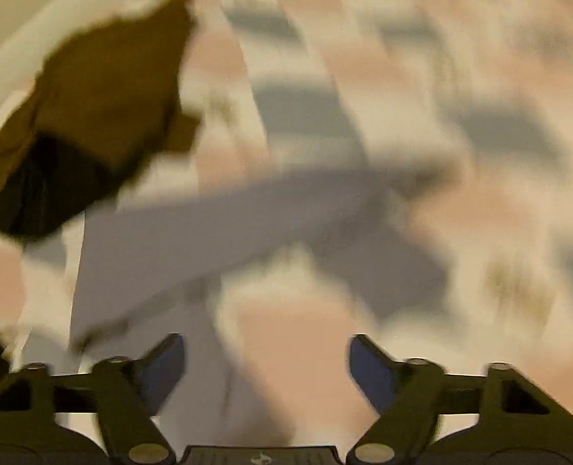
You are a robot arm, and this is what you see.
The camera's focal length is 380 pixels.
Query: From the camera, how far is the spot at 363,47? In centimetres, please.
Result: The depth is 53.3 centimetres.
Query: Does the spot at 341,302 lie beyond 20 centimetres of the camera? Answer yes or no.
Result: yes
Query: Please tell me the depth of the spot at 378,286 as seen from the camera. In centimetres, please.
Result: It's about 33.9 centimetres away.
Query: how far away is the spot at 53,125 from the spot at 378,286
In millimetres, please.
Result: Just about 444 millimetres.
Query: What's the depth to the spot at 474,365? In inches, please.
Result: It's roughly 11.0 inches from the lens.
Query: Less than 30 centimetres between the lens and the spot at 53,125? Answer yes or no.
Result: no
